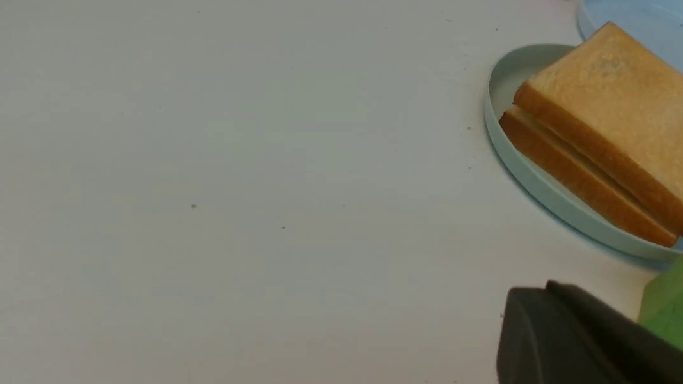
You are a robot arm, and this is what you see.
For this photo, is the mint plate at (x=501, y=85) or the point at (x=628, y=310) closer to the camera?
Should be the point at (x=628, y=310).
